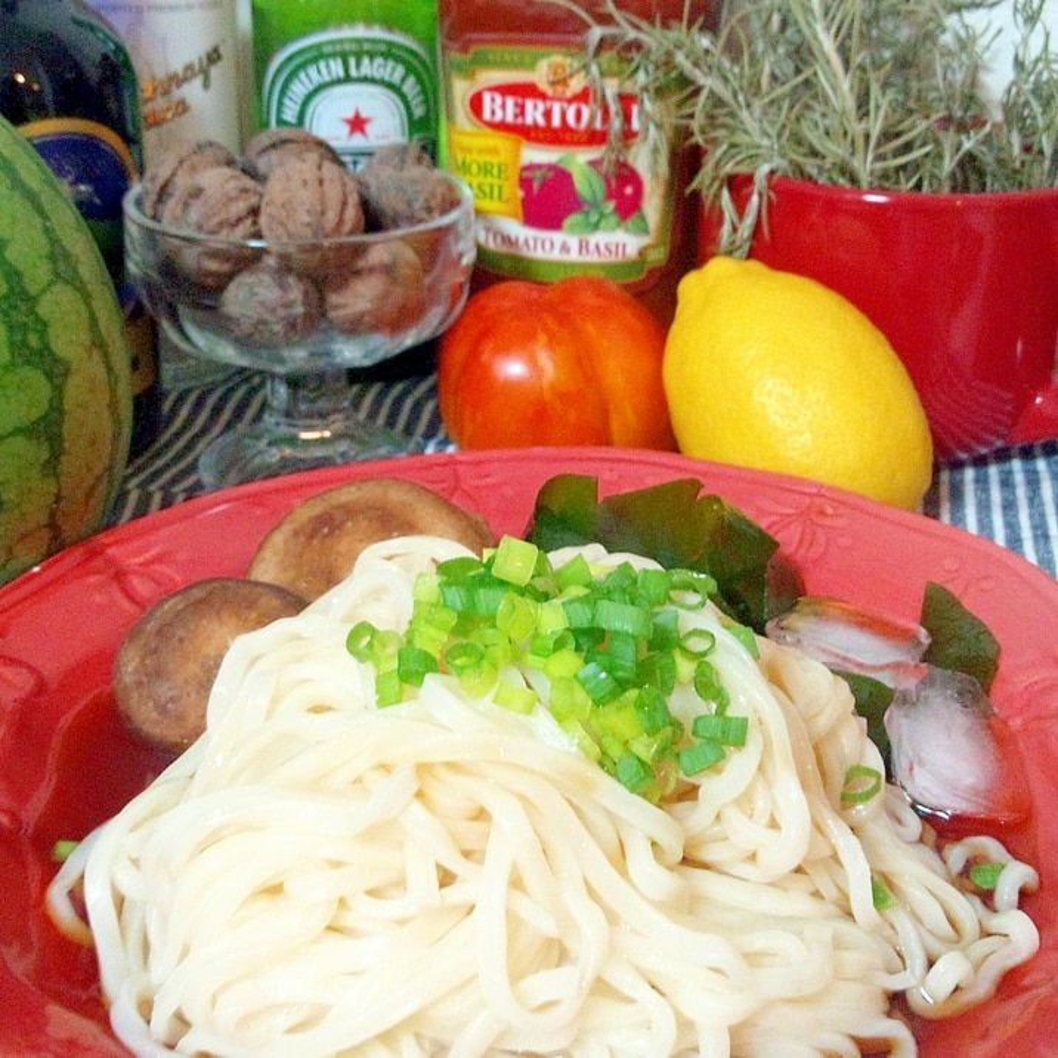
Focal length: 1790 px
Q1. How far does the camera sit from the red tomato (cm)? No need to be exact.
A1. 53

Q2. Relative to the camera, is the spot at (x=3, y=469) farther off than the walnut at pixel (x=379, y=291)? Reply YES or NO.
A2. NO.

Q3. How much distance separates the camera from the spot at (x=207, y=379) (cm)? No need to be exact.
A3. 63

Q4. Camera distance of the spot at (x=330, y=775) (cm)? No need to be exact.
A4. 37

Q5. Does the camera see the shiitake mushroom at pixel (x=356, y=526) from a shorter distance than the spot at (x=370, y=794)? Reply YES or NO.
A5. NO.

